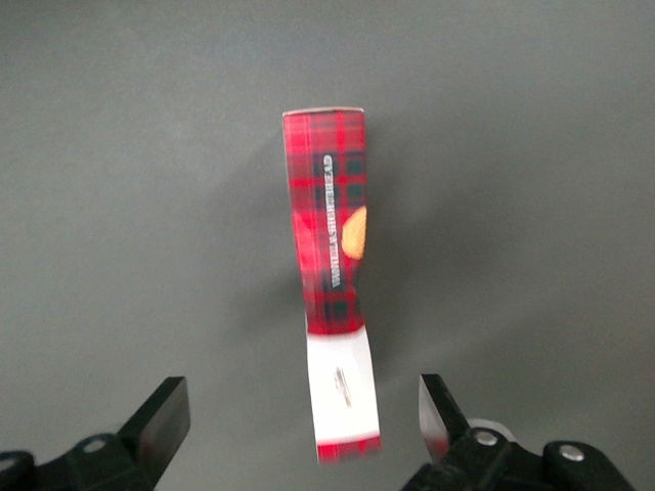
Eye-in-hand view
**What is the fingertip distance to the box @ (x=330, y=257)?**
7.3 centimetres

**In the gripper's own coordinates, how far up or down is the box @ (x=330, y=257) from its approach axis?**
4.0 centimetres up

